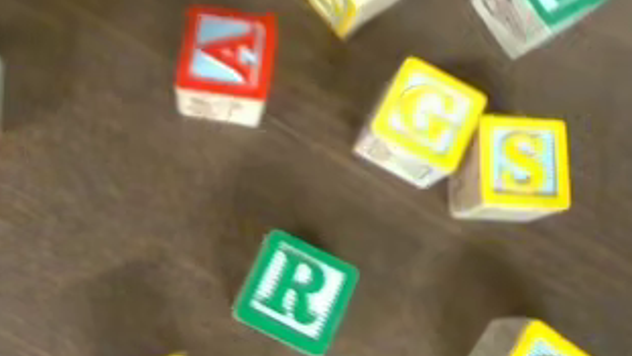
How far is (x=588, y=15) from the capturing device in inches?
10.84

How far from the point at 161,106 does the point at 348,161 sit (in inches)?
2.85

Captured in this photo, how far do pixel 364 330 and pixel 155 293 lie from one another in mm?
74

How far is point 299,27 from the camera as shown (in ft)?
0.839

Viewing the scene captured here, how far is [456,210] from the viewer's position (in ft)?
0.799

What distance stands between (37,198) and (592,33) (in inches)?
8.88

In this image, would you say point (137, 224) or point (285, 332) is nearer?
point (285, 332)

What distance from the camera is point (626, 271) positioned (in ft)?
0.838

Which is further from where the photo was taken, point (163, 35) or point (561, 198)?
point (163, 35)

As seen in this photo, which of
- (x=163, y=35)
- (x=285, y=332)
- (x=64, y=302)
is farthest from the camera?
(x=163, y=35)

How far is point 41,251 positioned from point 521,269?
0.173 meters

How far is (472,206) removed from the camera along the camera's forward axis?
22.9cm

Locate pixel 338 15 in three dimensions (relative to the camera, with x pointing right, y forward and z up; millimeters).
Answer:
(8, 245, 60)

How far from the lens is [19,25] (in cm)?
23.9

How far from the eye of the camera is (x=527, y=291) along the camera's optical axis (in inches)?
9.77

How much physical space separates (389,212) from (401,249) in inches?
0.55

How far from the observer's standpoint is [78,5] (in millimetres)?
244

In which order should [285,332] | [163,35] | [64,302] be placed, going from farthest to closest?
1. [163,35]
2. [64,302]
3. [285,332]

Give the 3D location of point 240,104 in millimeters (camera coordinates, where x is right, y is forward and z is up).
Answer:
(-26, 222, 25)

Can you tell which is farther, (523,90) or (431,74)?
(523,90)

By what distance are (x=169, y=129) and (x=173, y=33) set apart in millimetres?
38

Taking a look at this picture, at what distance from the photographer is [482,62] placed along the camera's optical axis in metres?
0.264

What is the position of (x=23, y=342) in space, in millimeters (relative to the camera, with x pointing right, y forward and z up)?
(-99, 218, -56)
